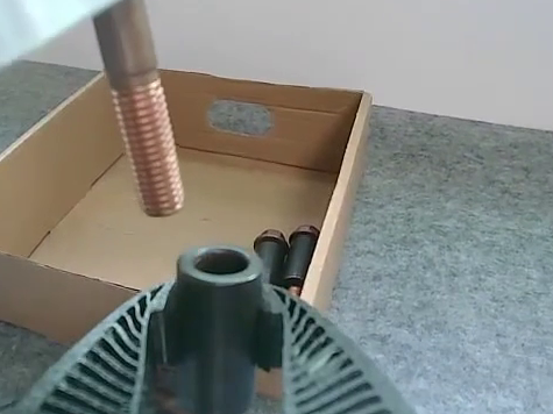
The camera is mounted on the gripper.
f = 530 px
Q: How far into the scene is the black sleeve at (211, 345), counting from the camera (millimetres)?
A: The black sleeve at (211, 345) sits about 113 millimetres away.
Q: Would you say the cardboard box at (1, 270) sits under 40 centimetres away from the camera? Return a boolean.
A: true
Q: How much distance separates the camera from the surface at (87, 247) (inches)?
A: Close to 13.1 inches.
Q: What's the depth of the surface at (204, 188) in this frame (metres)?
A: Estimated at 0.373 metres.
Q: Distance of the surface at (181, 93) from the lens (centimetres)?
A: 38.3 centimetres.
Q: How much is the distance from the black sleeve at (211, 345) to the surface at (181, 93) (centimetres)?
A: Looks like 29.8 centimetres.
